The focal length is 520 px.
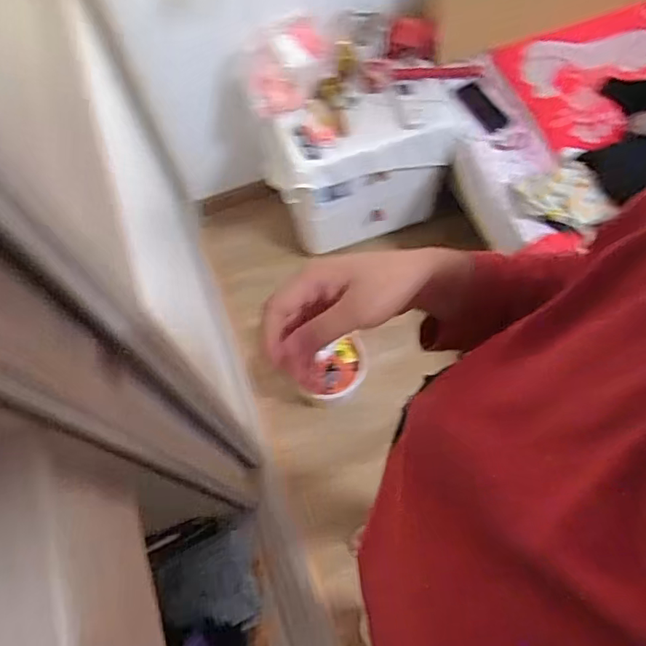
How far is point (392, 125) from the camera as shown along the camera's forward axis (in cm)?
127.2

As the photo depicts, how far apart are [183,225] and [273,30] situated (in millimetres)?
740

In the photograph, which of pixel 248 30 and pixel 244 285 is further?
pixel 244 285

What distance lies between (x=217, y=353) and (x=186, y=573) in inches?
28.63

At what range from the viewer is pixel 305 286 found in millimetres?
342

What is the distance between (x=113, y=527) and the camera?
27.01 inches

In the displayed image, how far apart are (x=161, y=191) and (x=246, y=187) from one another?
0.26 metres

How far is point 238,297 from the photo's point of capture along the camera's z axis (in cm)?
158.2

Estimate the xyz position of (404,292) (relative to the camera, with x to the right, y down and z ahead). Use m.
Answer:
(0.054, -0.020, 0.345)

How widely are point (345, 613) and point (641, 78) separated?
149.8 cm

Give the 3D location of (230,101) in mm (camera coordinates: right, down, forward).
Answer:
(-221, -531, 1255)

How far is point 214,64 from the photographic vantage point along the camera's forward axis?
1330 millimetres

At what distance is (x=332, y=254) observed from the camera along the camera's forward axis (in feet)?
5.44

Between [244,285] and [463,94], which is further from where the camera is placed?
[244,285]

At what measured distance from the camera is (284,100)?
1.29m

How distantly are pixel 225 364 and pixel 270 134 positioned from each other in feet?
2.35

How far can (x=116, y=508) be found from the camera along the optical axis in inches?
27.60

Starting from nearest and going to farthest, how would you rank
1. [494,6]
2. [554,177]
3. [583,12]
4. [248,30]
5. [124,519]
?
1. [124,519]
2. [554,177]
3. [248,30]
4. [494,6]
5. [583,12]

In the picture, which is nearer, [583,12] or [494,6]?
[494,6]

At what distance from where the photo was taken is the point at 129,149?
4.834 ft

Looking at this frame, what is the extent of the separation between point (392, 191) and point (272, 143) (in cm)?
35.6

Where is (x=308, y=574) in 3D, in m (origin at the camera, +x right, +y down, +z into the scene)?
(-0.035, 0.592, 1.233)

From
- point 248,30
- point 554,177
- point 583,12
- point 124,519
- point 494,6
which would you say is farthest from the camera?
point 583,12
